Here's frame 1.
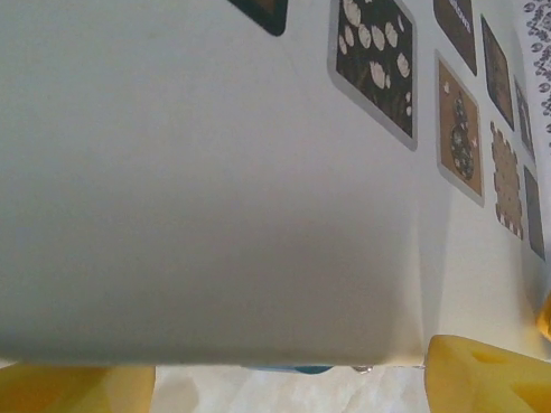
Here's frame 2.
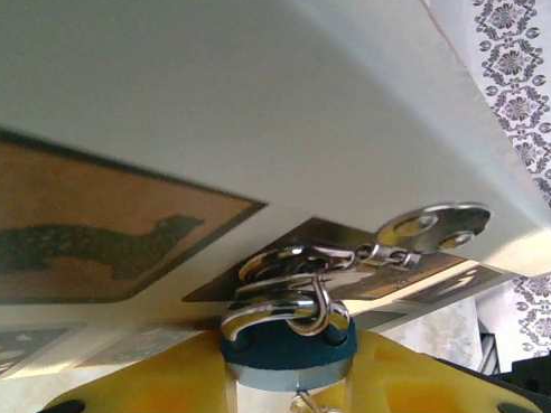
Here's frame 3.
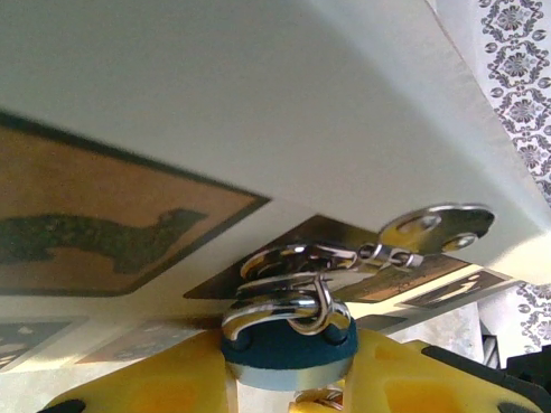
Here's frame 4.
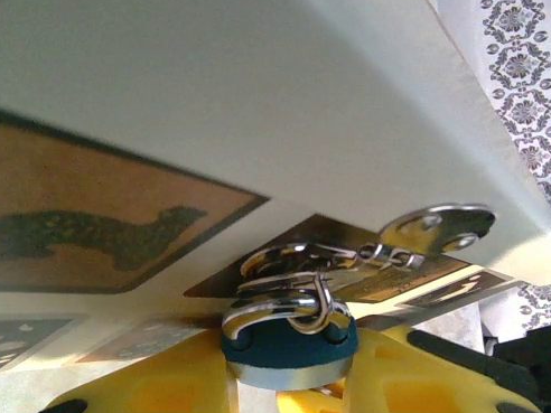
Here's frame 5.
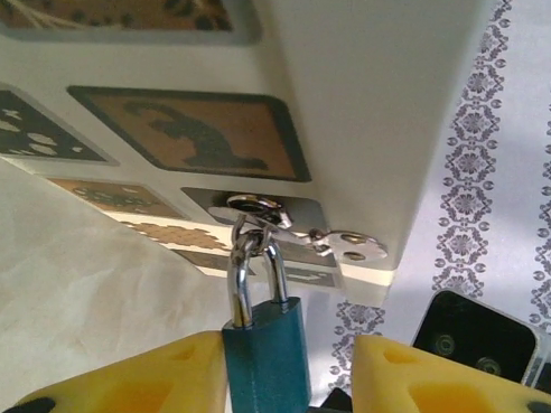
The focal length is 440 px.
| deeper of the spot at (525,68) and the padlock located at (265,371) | The spot at (525,68) |
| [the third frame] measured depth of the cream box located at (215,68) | 4cm |
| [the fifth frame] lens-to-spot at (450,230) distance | 63cm |
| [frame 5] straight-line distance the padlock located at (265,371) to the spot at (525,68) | 68cm |
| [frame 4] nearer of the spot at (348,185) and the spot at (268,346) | The spot at (348,185) |
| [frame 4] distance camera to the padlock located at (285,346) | 8cm |
